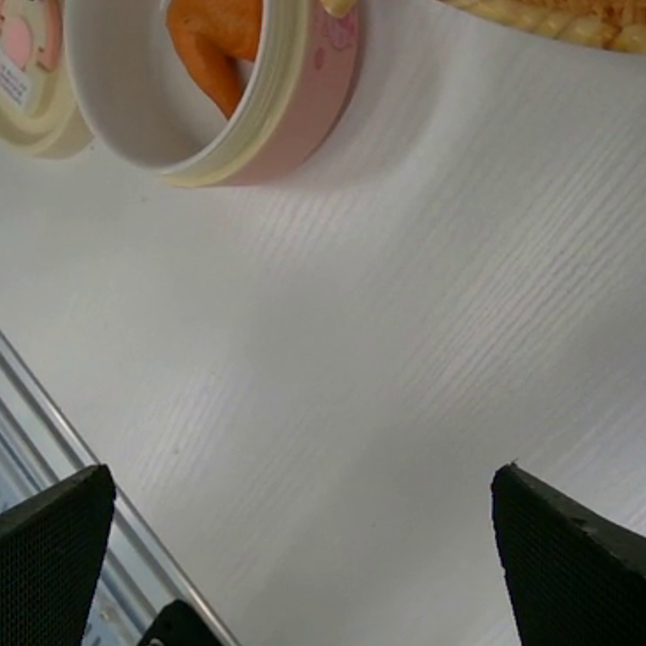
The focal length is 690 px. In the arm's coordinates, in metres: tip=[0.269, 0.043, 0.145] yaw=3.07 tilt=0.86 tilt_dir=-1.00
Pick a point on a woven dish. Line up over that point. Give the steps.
Woven dish: at (643, 7)
Where the gripper would land: (505, 380)
Error right in the picture ≈ 0.041 m
Error up in the picture ≈ 0.115 m
Picture right, in the arm's axes = (cos(yaw), sin(yaw)) = (cos(3.07), sin(3.07)) = (-0.997, 0.072)
Picture up, in the arm's axes = (-sin(yaw), cos(yaw)) = (-0.072, -0.997)
Move = error right × picture right + error up × picture up = 0.041 × (-0.997, 0.072) + 0.115 × (-0.072, -0.997) = (-0.049, -0.112) m
New position = tip + move = (0.269, 0.043) + (-0.049, -0.112) = (0.220, -0.069) m
Length of the move = √((-0.049)² + (-0.112)²) = 0.122 m
Lined up already (within 0.02 m)? 0.122 ≥ 0.02, so no
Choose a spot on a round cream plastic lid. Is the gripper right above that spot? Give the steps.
Round cream plastic lid: at (11, 34)
Where the gripper would land: (505, 380)
Error right in the picture ≈ -0.276 m
Error up in the picture ≈ 0.157 m
Picture right, in the arm's axes = (cos(yaw), sin(yaw)) = (cos(3.07), sin(3.07)) = (-0.997, 0.072)
Picture up, in the arm's axes = (-sin(yaw), cos(yaw)) = (-0.072, -0.997)
Move = error right × picture right + error up × picture up = -0.276 × (-0.997, 0.072) + 0.157 × (-0.072, -0.997) = (0.264, -0.176) m
New position = tip + move = (0.269, 0.043) + (0.264, -0.176) = (0.533, -0.133) m
Length of the move = √(0.264² + (-0.176)²) = 0.317 m
Lined up (within 0.02 m)? 0.317 ≥ 0.02, so no
